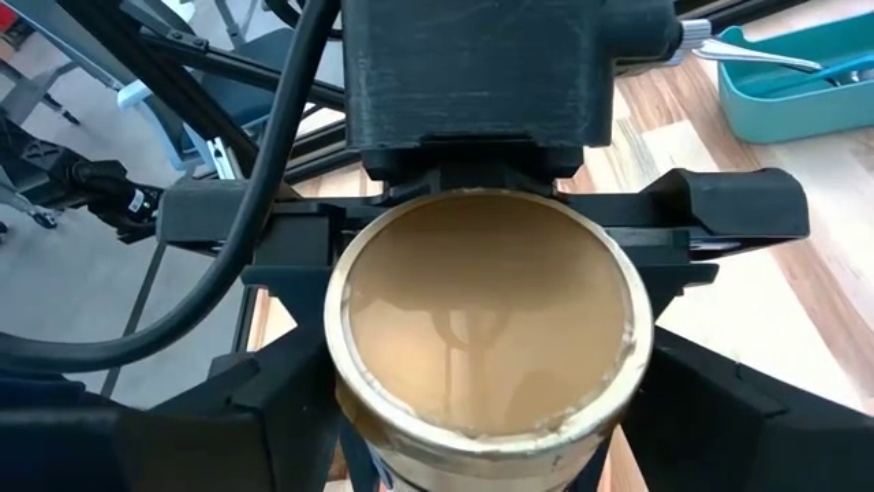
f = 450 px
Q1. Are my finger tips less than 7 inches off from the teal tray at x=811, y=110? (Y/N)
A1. N.

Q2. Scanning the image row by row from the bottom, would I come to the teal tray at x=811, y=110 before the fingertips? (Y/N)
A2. N.

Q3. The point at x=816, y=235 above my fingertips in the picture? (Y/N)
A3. Y.

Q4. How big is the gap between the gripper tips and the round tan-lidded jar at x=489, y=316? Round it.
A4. 1 inch.

